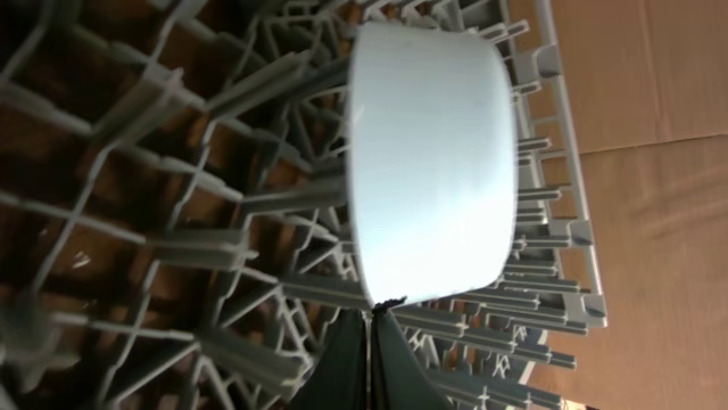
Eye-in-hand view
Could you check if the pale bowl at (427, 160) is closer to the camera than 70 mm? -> No.
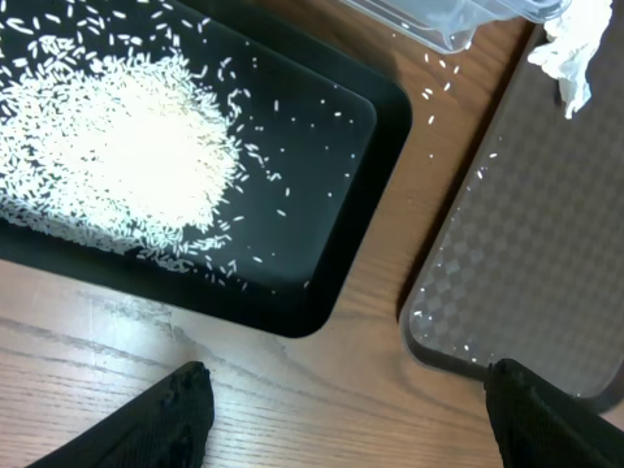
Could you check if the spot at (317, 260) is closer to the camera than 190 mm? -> No.
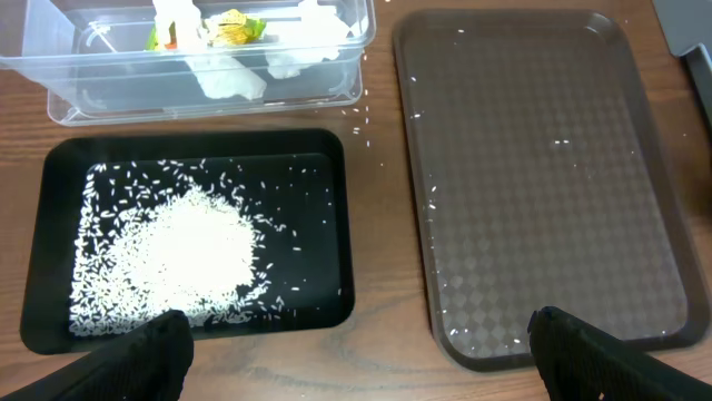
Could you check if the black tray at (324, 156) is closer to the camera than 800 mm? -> Yes.
